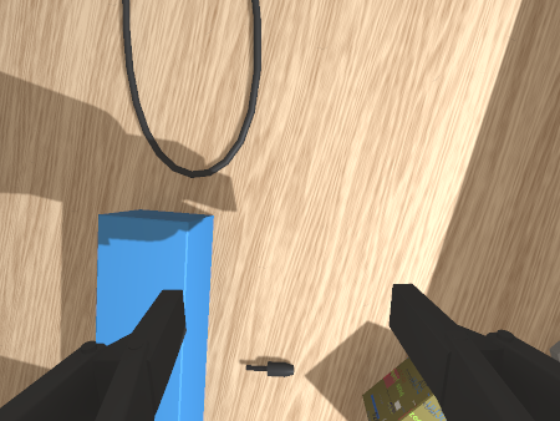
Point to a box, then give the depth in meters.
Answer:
[407,414], 0.209 meters

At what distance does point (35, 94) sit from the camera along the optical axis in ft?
0.886

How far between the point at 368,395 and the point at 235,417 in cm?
11.3

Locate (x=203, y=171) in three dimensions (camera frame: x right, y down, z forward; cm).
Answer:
(-6.1, -3.1, 25.5)

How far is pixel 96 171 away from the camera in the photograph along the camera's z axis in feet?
0.884

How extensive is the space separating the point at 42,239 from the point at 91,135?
10.4 cm

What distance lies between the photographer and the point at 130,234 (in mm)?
211

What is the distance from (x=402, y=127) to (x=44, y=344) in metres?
0.359

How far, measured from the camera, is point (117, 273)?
0.702ft

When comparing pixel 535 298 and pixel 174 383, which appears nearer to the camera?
pixel 174 383

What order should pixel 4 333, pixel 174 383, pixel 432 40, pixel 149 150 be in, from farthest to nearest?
pixel 4 333 > pixel 149 150 > pixel 432 40 > pixel 174 383

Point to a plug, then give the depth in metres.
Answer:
[274, 369], 0.255 metres

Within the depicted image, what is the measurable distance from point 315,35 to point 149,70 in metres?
0.134

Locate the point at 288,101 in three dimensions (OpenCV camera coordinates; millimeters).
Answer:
(6, -84, 250)

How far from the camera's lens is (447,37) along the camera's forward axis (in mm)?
236

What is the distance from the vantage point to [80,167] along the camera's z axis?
27.1 cm

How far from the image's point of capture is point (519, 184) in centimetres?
23.8

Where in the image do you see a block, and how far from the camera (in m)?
(133, 285), 0.213 m

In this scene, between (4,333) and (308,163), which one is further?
(4,333)

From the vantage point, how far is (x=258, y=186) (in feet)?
0.842
